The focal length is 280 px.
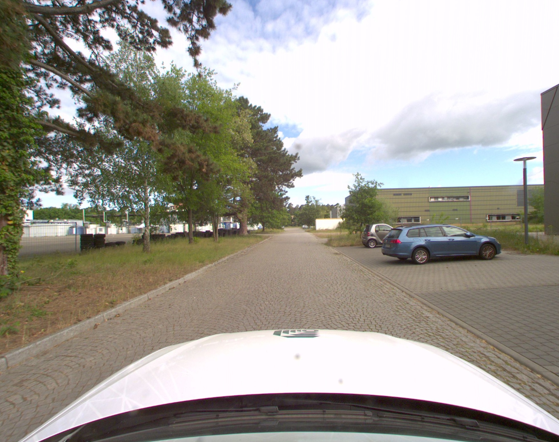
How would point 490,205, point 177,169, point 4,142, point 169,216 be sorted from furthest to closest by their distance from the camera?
point 490,205, point 169,216, point 177,169, point 4,142

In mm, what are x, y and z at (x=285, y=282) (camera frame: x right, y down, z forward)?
(193, 1629, 7432)

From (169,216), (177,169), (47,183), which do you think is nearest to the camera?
(47,183)

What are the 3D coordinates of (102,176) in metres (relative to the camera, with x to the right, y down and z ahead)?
(-8.48, -2.09, 13.83)

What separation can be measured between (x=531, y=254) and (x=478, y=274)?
552 centimetres

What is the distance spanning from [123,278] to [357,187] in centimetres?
1851

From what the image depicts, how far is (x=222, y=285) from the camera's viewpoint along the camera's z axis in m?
7.52

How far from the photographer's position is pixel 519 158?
1214 cm

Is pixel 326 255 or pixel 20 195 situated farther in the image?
pixel 326 255

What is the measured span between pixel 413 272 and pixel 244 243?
15386mm

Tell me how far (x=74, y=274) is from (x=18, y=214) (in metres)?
2.49

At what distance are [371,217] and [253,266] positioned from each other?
13.0 m

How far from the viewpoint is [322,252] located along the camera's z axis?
52.9 ft

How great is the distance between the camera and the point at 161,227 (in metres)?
21.7

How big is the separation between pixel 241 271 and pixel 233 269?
0.66 m

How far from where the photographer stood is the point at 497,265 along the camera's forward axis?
8674 millimetres

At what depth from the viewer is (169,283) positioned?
790cm

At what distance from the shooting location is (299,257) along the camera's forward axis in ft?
44.8

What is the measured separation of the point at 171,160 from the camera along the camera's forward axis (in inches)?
364

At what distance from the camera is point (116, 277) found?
299 inches

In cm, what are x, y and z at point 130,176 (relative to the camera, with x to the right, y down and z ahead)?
(-860, -254, 1663)

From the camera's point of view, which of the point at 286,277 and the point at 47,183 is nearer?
the point at 47,183
